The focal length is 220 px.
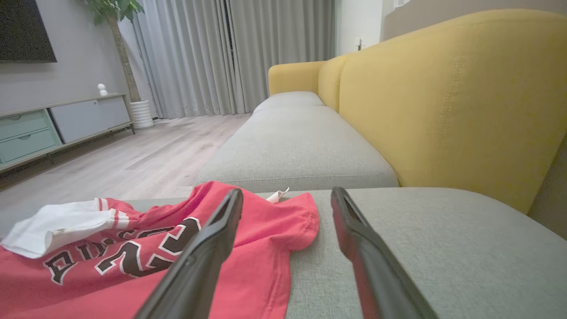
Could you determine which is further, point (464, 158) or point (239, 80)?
point (239, 80)

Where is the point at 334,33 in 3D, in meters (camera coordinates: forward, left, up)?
(3.094, -0.721, 2.051)

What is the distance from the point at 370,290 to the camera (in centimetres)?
6.3

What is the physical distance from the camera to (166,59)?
3.299 m

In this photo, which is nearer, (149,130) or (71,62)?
(71,62)

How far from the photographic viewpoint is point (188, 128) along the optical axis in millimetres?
2811

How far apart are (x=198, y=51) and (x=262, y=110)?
2.539m

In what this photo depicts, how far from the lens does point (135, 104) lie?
9.198 feet

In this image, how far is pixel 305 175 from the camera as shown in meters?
0.550

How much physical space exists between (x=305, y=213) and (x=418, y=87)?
0.445m

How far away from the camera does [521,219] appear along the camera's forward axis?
0.312 meters

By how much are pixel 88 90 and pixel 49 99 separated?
500 mm

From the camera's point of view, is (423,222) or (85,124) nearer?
(423,222)

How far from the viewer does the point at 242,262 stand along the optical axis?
8.45 inches

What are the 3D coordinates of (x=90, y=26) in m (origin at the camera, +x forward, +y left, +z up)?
(2.447, 2.289, 1.782)

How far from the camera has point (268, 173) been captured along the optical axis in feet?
1.855

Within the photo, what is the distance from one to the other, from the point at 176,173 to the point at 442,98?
1.505 metres
